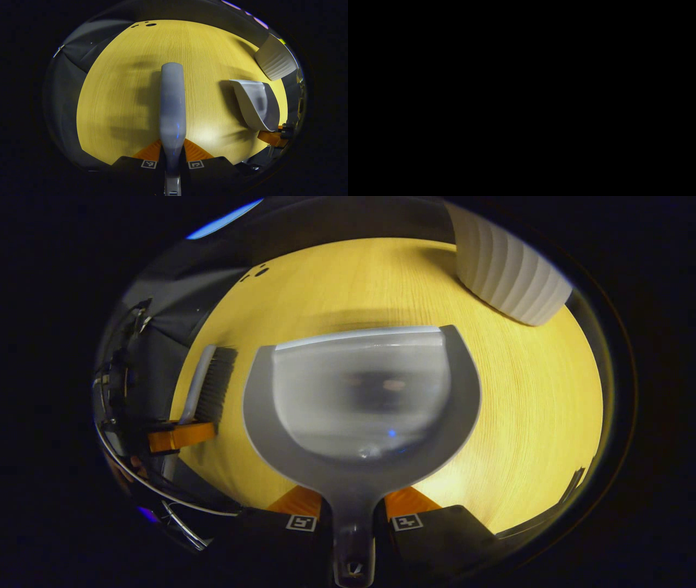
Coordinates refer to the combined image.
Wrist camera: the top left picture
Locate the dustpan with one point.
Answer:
(255, 104)

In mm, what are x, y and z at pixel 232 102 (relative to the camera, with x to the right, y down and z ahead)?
(133, 11, 168)

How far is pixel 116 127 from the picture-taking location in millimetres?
141

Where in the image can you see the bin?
[275,65]

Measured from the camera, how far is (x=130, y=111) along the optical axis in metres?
0.152

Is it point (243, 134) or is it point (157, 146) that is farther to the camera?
point (243, 134)

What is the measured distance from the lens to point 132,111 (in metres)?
0.153

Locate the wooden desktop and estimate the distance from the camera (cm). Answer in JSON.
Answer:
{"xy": [121, 89], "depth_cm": 16.3}

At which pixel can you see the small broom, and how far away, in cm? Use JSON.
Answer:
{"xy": [172, 103], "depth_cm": 11.0}

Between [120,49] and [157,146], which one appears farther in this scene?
[120,49]

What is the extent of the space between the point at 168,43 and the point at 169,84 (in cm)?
18.2

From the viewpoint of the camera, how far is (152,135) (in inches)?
5.59

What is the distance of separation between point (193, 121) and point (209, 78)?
0.110 m

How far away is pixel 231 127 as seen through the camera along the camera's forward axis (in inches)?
5.97

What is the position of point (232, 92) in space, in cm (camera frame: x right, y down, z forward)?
(13.7, -1.6, 17.5)

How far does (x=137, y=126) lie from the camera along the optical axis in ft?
0.475

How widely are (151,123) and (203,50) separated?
24.9 centimetres

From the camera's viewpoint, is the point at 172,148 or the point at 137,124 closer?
the point at 172,148

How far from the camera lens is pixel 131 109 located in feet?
0.503

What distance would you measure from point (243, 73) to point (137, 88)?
296 millimetres

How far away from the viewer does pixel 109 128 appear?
13.8 centimetres
